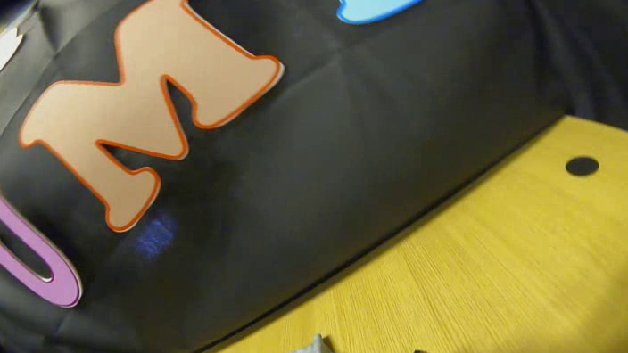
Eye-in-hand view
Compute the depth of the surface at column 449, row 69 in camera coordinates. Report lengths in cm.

36.2 cm

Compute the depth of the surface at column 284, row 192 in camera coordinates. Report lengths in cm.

39.0 cm

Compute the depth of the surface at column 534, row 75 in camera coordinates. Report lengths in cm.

36.4 cm

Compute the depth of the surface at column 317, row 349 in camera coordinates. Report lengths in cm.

31.0 cm

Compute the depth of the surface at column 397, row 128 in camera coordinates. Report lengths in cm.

37.8 cm

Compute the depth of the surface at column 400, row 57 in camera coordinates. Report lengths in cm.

35.9 cm

